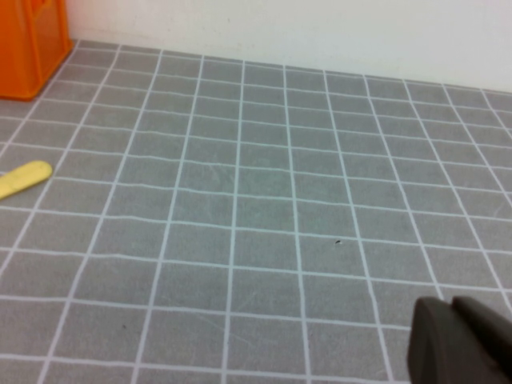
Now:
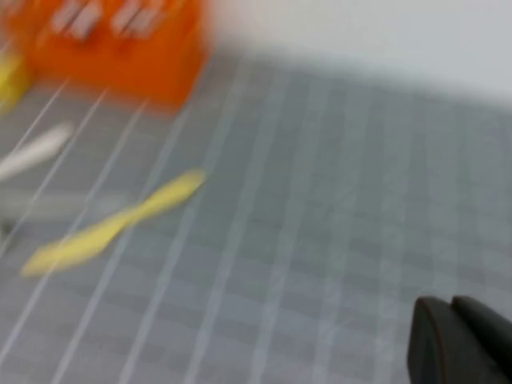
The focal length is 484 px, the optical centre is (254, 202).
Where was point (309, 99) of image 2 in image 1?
[170, 98]
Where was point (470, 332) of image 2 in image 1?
on the gripper
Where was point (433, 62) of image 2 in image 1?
[292, 59]
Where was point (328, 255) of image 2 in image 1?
[215, 232]
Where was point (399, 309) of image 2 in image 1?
[308, 273]
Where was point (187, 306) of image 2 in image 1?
[26, 316]
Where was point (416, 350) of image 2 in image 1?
on the gripper
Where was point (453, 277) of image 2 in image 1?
[359, 233]
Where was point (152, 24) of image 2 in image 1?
out of view
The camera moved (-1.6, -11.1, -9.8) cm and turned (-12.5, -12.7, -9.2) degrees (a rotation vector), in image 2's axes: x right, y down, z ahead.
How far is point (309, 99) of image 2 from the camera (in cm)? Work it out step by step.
In image 1: (170, 98)
Lens distortion: small
Without the rotation = (170, 98) rotated by (12.5, 12.7, 9.2) degrees = (304, -22)
Shift in y = -22 - 99 = -121 px
Pixels from centre = -22 - 202 = -224 px
Depth = (focal length * move down - pixels from centre * move ahead) / shift = (484 * (-11.1) - (-224) * (-9.8)) / (-121) = (-5372.4 - 2195.2) / (-121) = -7567.6 / (-121) = 62.5 cm
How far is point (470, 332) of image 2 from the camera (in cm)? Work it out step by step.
In image 1: it moves with the camera, so can't triangulate
Depth: about 9.7 cm
